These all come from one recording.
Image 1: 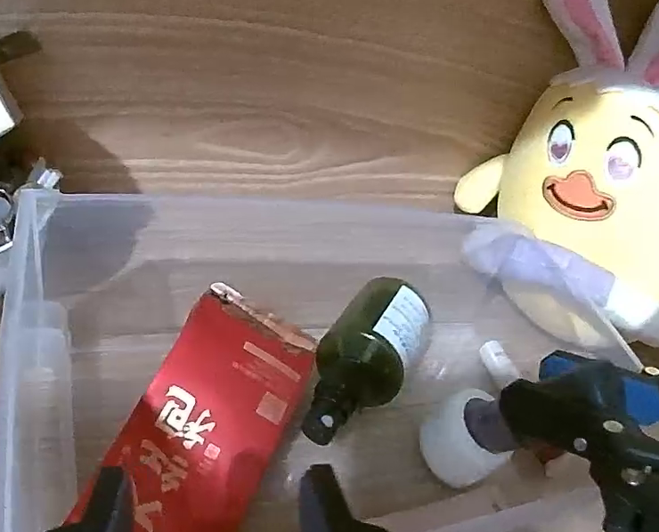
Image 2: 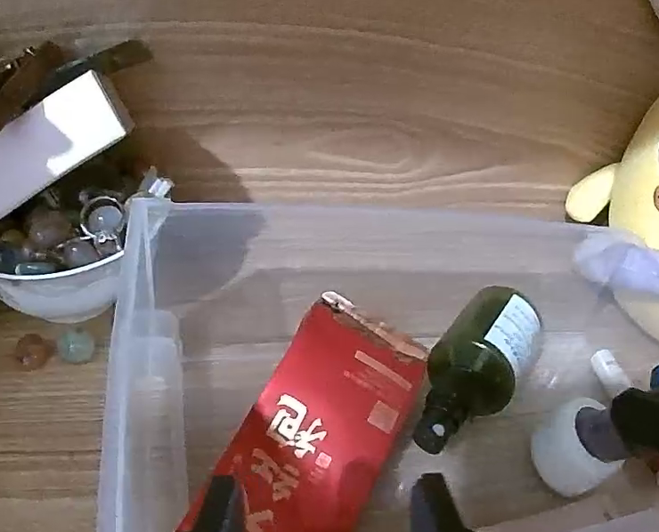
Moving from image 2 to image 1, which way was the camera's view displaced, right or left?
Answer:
right
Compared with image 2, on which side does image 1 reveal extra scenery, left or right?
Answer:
right
